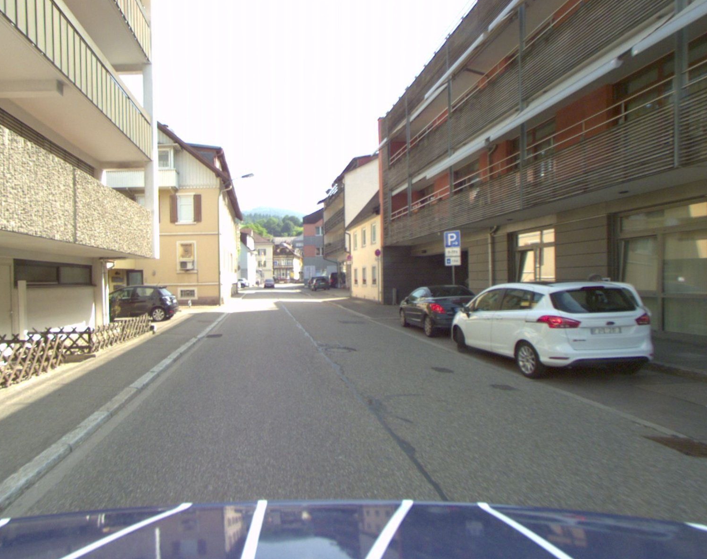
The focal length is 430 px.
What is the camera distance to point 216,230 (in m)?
25.9

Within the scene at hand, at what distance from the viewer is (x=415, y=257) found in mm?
25007

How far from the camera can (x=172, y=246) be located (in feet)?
82.9

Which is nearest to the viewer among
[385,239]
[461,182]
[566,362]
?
[566,362]

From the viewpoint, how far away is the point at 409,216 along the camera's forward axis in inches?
831

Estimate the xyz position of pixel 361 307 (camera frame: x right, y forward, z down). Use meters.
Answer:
(0.08, 25.00, 1.59)

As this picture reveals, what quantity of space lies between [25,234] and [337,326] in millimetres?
11436

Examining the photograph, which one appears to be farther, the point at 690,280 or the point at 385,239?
the point at 385,239

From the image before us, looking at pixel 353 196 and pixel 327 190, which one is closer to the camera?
pixel 353 196

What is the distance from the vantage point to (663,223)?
11593mm

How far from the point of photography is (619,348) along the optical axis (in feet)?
23.8

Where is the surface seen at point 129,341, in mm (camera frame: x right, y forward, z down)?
(-5678, 9846, 1570)

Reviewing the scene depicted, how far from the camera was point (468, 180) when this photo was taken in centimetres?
1960

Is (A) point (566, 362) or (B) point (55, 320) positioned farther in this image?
(B) point (55, 320)

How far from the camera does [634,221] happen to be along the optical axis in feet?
39.1

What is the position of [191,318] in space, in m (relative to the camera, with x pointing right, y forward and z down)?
(-7.43, 18.27, 1.74)

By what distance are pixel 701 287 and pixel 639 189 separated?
2735mm

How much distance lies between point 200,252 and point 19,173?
21.3m

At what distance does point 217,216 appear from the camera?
25878 millimetres

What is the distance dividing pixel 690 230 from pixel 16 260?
1414 centimetres

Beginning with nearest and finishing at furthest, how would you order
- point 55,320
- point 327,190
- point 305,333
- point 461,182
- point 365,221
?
point 55,320 → point 305,333 → point 461,182 → point 365,221 → point 327,190

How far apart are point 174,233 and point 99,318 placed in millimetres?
15499

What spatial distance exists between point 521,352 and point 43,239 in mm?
7902
